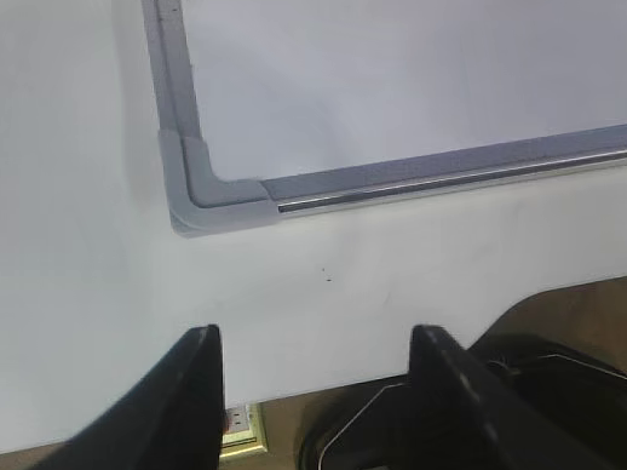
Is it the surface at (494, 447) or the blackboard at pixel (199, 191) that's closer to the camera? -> The surface at (494, 447) is in front.
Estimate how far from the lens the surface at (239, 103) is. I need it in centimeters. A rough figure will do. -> Maybe 26 centimeters.
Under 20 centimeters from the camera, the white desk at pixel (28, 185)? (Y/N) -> N
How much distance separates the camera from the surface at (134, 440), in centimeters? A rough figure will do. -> About 8 centimeters.
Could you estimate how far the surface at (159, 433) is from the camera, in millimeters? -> Close to 80 millimeters.
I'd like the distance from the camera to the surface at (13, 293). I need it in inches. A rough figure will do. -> I'd estimate 10 inches.
